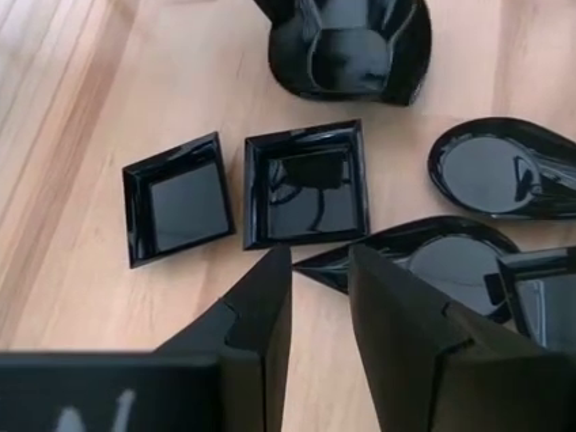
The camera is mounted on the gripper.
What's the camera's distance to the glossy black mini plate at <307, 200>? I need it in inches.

8.7 inches.

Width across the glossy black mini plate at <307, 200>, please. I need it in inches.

2.4 inches.

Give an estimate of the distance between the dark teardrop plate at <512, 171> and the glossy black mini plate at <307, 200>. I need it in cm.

9.4 centimeters.

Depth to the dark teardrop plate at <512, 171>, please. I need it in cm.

18.8 centimeters.

